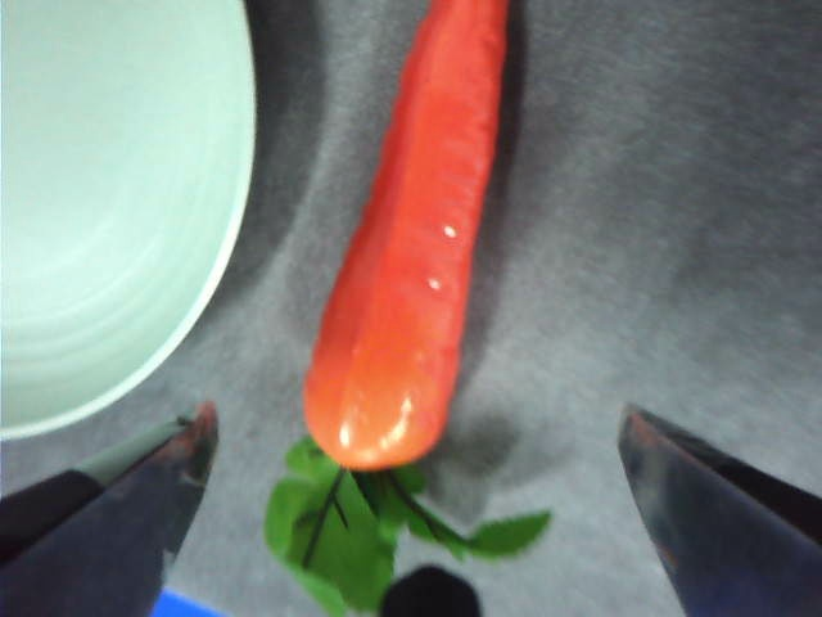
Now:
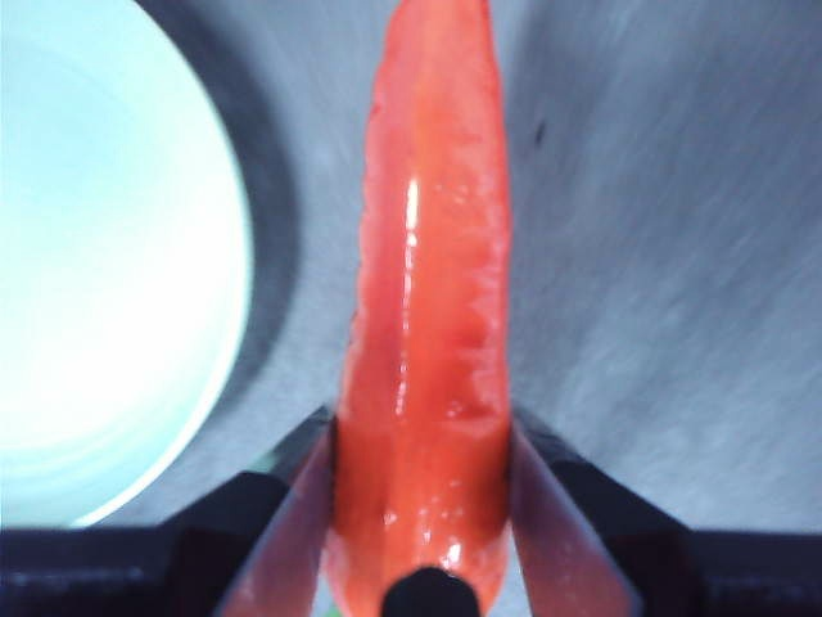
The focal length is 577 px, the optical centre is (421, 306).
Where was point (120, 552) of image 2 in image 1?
on the gripper
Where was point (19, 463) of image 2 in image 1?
[30, 343]
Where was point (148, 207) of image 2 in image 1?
[133, 40]
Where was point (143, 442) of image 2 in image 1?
[154, 323]
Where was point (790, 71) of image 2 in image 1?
out of view
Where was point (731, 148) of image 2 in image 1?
out of view
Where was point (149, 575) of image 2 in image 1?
on the gripper
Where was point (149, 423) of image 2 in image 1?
[160, 302]
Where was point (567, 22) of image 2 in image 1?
out of view
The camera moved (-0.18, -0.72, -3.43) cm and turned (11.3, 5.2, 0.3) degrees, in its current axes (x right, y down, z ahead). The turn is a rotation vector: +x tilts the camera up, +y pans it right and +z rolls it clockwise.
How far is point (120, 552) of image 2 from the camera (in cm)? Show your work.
Match in image 1: it moves with the camera, so can't triangulate
Depth by eye ~ 7.8 cm
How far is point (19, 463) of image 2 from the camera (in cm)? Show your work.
Match in image 1: (30, 343)
Lens distortion: small
Corrected for the turn = (30, 343) rotated by (-11.3, -5.2, -0.3) degrees = (-67, 470)
Parallax in x = -67 - 19 = -86 px
Pixels from centre = -67 - 421 = -488 px
Depth = (focal length * move right - pixels from centre * move ahead) / parallax = (577 * (-0.18) - (-488) * (-3.43)) / (-86) = (-103.86 - 1673.84) / (-86) = -1777.7 / (-86) = 20.7 cm
